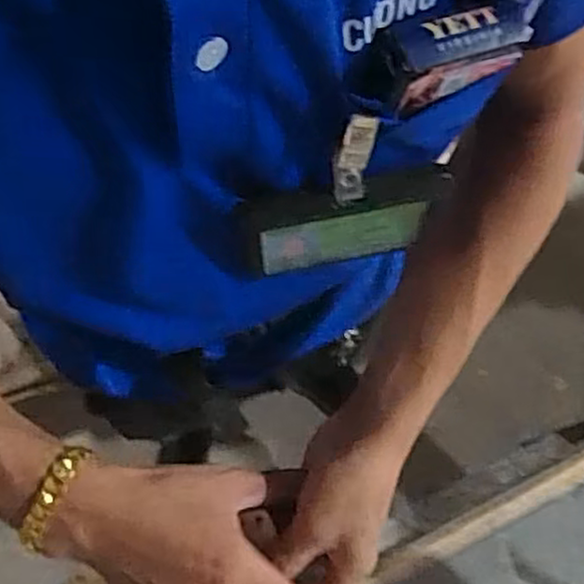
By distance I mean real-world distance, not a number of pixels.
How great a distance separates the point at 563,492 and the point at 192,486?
15.14 inches

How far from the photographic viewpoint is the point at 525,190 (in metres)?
0.387

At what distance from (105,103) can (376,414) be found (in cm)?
24.6

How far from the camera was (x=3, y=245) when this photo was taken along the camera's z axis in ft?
0.982

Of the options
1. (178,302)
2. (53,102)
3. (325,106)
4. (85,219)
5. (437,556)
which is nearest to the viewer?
(53,102)

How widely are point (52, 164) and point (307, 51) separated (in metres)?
0.101

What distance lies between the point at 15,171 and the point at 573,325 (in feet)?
4.306

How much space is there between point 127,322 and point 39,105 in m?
0.169

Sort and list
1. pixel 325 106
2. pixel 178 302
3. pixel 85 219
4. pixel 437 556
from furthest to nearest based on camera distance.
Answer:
pixel 437 556 → pixel 178 302 → pixel 85 219 → pixel 325 106

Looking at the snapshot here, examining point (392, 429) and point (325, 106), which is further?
point (392, 429)

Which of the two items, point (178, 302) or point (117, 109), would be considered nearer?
point (117, 109)

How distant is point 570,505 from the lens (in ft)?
2.020

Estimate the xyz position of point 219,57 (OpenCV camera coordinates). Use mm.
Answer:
(-22, -74, 217)

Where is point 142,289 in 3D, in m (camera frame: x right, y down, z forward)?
(-0.074, -0.002, 0.351)

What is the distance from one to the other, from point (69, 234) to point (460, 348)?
0.227 meters

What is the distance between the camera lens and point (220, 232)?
0.322 metres

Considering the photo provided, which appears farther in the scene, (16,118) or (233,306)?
(233,306)

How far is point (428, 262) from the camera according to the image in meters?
0.405

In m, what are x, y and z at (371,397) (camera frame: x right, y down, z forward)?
(0.047, 0.062, 0.413)

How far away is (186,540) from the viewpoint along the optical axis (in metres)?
0.373

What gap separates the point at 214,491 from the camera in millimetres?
395

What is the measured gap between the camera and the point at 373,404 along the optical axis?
409mm

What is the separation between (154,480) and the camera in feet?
1.260
